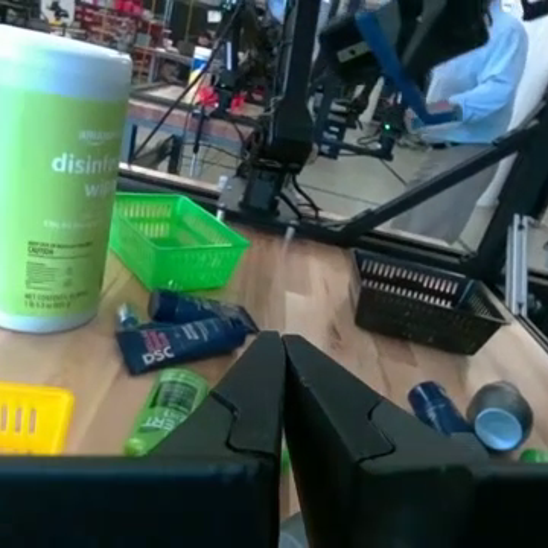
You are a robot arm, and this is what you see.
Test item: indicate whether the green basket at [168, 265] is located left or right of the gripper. Left
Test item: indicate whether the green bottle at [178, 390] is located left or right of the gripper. Left
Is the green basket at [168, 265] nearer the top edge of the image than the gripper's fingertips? Yes
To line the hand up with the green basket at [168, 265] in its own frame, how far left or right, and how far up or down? Left by 7.7cm, down by 9.9cm
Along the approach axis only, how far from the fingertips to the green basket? 36.8cm
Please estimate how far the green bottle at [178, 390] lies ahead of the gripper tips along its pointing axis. 19.2cm
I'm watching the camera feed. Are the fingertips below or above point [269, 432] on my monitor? Above
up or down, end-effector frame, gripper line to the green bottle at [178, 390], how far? Down by 13.0cm
